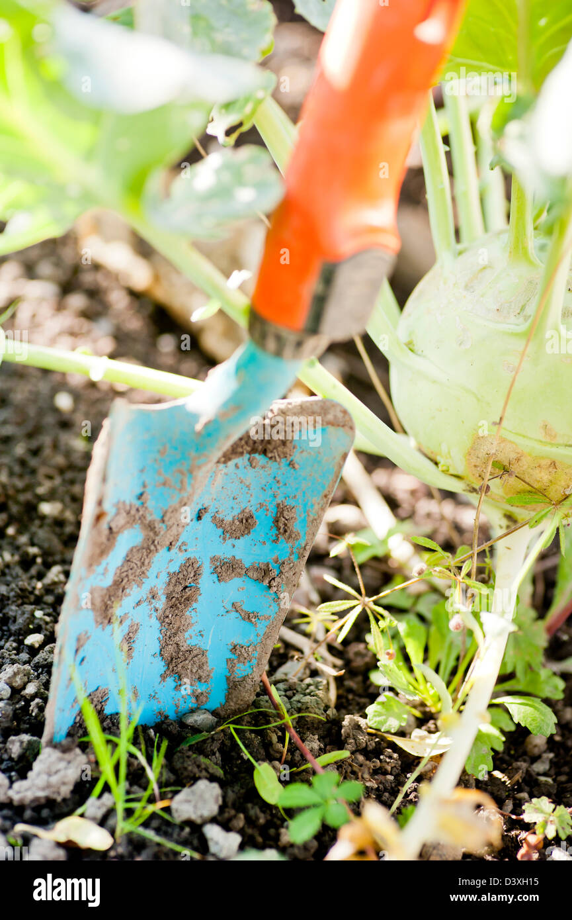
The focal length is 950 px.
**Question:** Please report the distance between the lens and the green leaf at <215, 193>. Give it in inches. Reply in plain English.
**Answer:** Looks like 14.0in.

